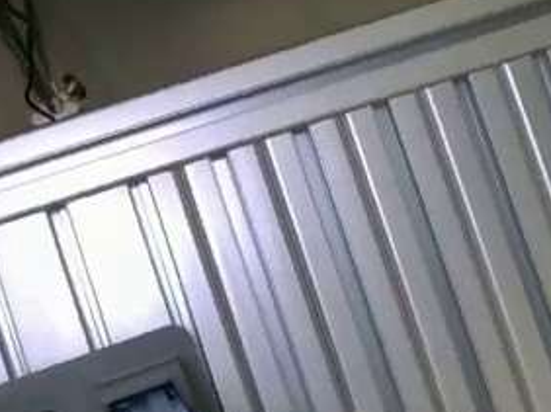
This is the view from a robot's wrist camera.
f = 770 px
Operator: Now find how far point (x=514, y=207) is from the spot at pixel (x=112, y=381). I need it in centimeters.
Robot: 20.5 cm
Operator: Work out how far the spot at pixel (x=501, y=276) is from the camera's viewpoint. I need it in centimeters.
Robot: 37.8 cm
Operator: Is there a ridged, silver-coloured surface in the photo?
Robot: Yes, there is.
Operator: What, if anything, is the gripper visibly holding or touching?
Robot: Nothing that can be clearly seen.
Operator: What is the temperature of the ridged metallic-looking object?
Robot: The photo cannot show the temperature of that object.
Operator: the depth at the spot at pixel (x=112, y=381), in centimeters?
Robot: 32.5 cm
